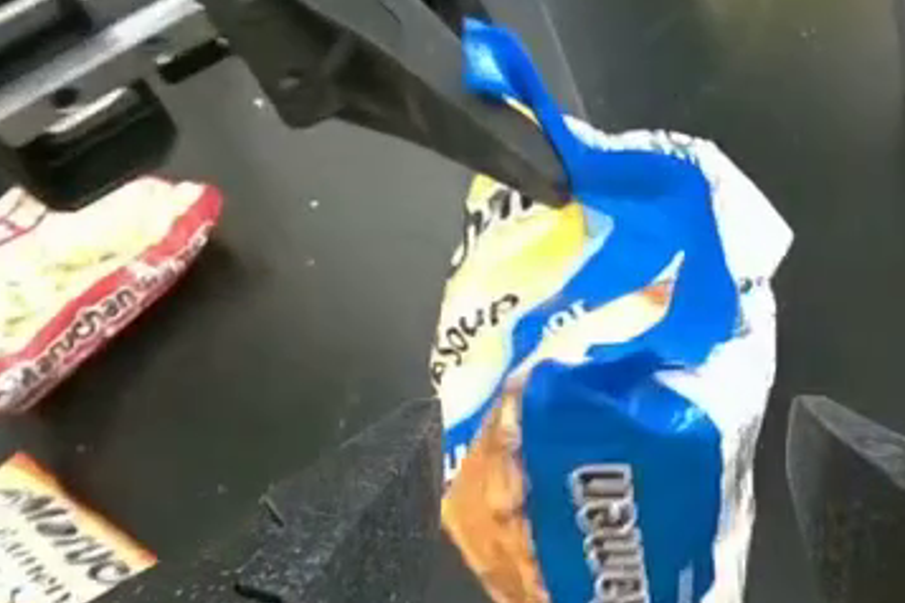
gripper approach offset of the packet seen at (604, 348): 0.014 meters
